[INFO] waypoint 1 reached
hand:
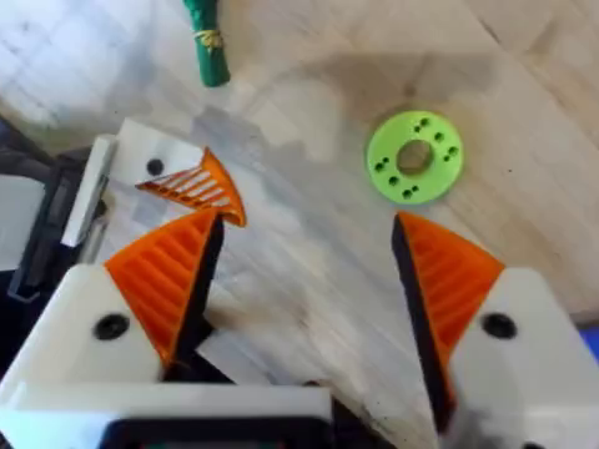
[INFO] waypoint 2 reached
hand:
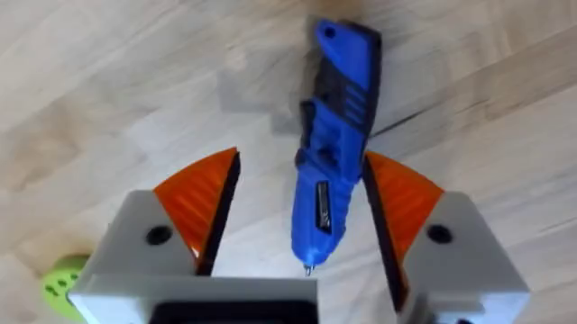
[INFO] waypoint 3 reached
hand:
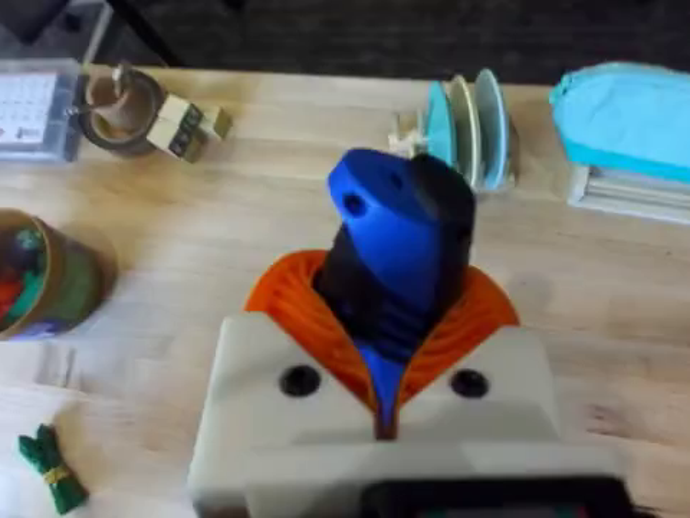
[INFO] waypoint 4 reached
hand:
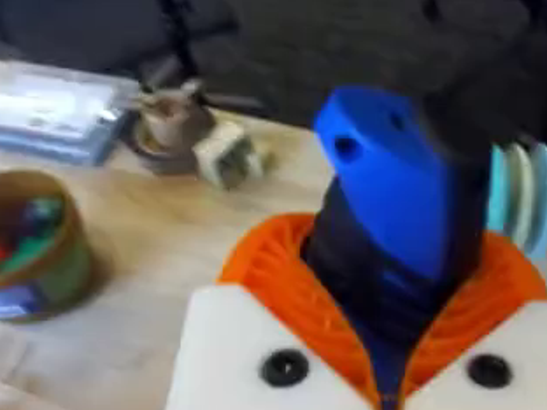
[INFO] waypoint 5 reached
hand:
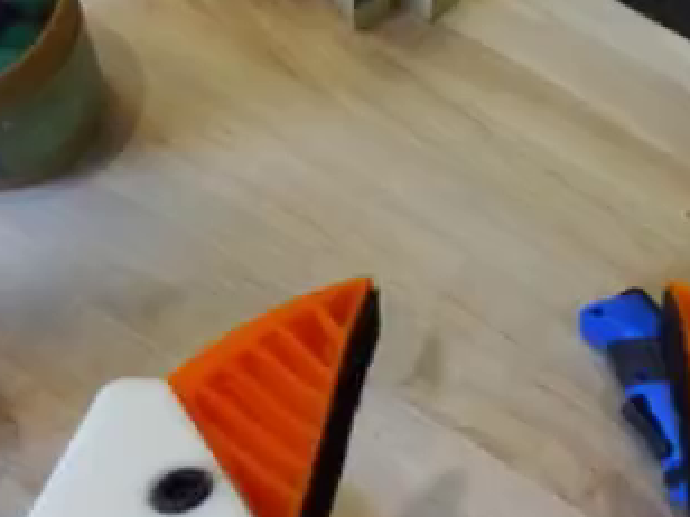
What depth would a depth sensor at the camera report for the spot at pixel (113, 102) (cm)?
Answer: 53.5 cm.
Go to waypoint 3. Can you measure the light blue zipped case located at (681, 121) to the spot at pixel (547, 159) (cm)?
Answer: 15.5 cm.
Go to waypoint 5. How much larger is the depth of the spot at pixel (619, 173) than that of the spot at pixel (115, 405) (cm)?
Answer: 34.4 cm.
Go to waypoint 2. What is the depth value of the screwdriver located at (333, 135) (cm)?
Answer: 23.1 cm.
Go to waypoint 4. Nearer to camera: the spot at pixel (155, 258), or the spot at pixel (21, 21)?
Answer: The spot at pixel (155, 258).
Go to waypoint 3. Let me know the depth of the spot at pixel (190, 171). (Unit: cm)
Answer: 65.3 cm.
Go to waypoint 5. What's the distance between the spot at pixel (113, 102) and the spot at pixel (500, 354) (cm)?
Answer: 28.2 cm.
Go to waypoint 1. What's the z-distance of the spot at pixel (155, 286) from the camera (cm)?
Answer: 13.9 cm.
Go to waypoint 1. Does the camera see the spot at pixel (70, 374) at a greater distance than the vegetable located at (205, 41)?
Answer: No.
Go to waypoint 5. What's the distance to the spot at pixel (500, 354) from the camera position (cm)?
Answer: 44.7 cm.
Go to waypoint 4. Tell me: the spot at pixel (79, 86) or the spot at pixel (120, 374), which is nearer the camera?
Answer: The spot at pixel (120, 374).
